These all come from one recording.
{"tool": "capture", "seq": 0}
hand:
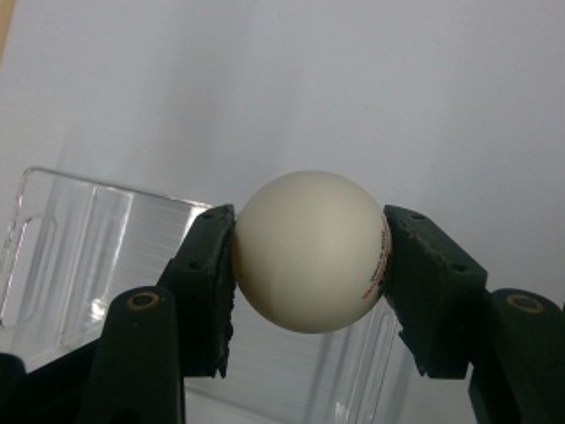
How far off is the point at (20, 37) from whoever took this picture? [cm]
The point at (20, 37) sits about 35.0 centimeters away.
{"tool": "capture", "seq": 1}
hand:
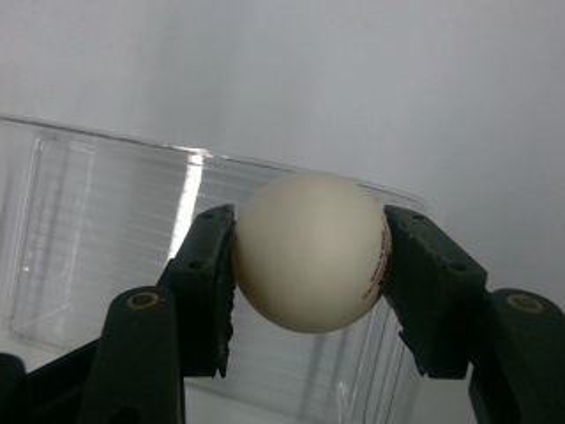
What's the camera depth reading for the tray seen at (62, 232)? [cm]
About 27.4 centimeters.
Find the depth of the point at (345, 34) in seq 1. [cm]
Maybe 24.5 centimeters.
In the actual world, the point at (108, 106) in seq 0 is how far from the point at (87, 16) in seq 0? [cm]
Roughly 8.6 centimeters in a straight line.
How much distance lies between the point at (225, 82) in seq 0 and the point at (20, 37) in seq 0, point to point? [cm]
Close to 20.5 centimeters.
